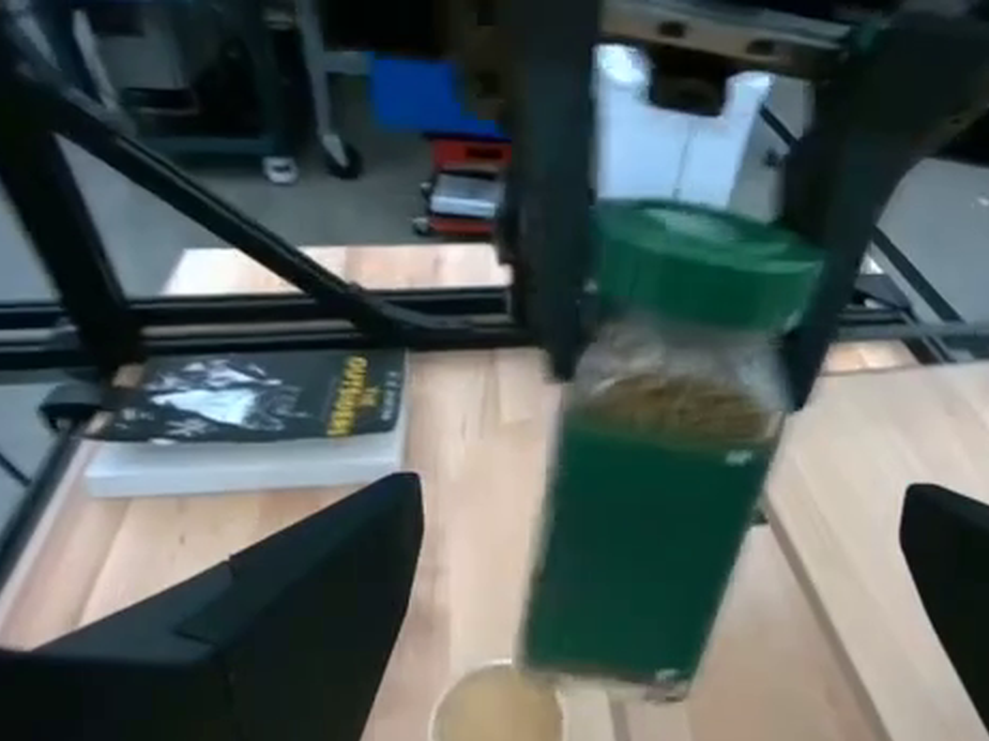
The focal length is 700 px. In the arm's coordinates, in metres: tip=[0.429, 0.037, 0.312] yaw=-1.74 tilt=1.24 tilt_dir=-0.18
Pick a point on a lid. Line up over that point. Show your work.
Lid: pixel (698, 266)
Where the gripper would land: below the picture
Gap right in the picture ~ 0.004 m
Gap up in the picture ~ 0.027 m
Picture right, in the arm's axes = (cos(yaw), sin(yaw)) = (cos(-1.74), sin(-1.74)) = (-0.168, -0.986)
Picture up, in the arm's axes = (-sin(yaw), cos(yaw)) = (0.986, -0.168)
Move = gap right * picture right + gap up * picture up = 0.004 * (-0.168, -0.986) + 0.027 * (0.986, -0.168) = (0.026, -0.008) m
New position = tip + move = (0.429, 0.037) + (0.026, -0.008) = (0.455, 0.029) m
Length of the move = sqrt(0.026**2 + (-0.008)**2) = 0.027 m
Already lined up (within 0.02 m)? 0.027 >= 0.02, so no
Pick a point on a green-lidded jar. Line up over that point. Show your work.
Green-lidded jar: pixel (675, 397)
Where the gripper would land: below the picture
Gap right in the picture ~ 0.002 m
Gap up in the picture ~ 0.021 m
Picture right, in the arm's axes = (cos(yaw), sin(yaw)) = (cos(-1.74), sin(-1.74)) = (-0.168, -0.986)
Picture up, in the arm's axes = (-sin(yaw), cos(yaw)) = (0.986, -0.168)
Move = gap right * picture right + gap up * picture up = 0.002 * (-0.168, -0.986) + 0.021 * (0.986, -0.168) = (0.020, -0.006) m
New position = tip + move = (0.429, 0.037) + (0.020, -0.006) = (0.449, 0.031) m
Length of the move = sqrt(0.020**2 + (-0.006)**2) = 0.021 m
Already lined up (within 0.02 m)? 0.021 >= 0.02, so no
